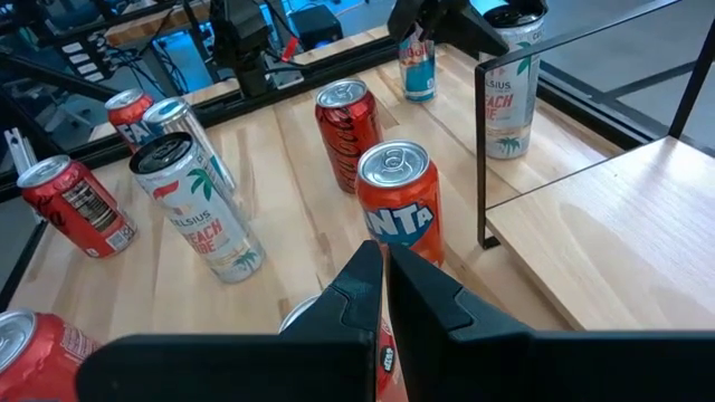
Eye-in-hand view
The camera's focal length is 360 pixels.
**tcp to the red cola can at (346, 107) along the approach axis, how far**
0.268 m.

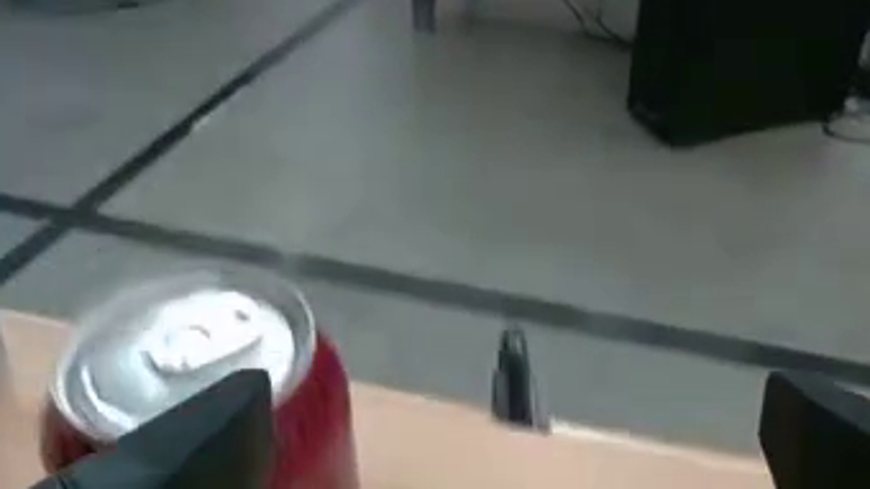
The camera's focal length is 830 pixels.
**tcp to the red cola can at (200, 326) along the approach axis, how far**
0.069 m.

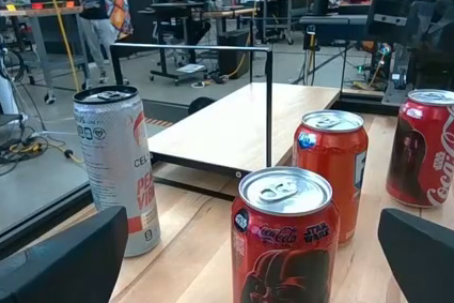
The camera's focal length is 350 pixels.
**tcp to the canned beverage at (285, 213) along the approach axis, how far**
0.065 m.

